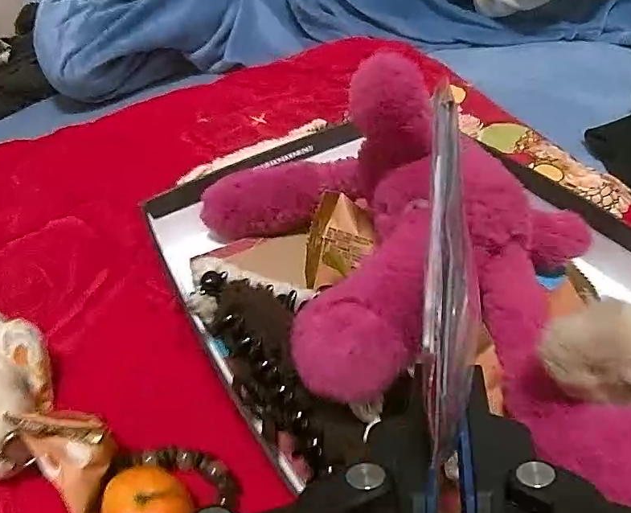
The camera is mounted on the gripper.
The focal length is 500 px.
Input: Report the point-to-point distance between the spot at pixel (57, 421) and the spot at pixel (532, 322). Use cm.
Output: Approximately 20.0 cm.
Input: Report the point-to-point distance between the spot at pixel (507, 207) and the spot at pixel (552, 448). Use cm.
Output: Approximately 12.3 cm.
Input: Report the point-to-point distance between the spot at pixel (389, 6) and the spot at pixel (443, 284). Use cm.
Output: Approximately 69.9 cm.
